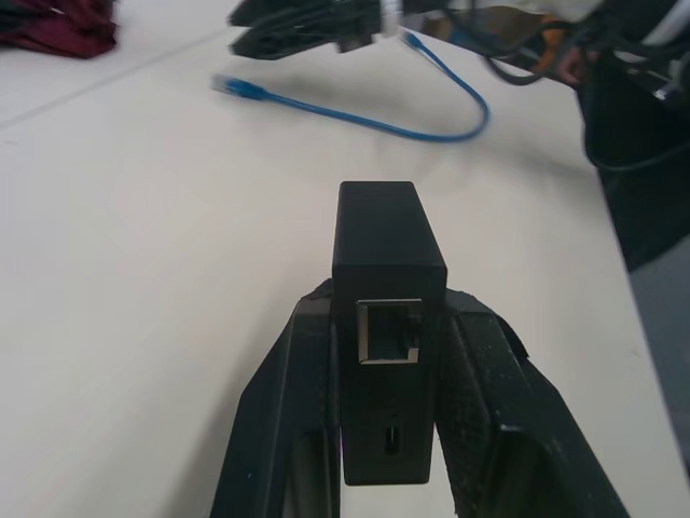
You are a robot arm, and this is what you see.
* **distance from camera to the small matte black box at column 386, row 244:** 8 cm
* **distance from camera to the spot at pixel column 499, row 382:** 6 cm
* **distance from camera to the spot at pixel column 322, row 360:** 7 cm
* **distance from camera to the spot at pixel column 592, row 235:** 31 cm
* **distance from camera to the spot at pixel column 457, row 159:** 34 cm
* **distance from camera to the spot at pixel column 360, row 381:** 8 cm
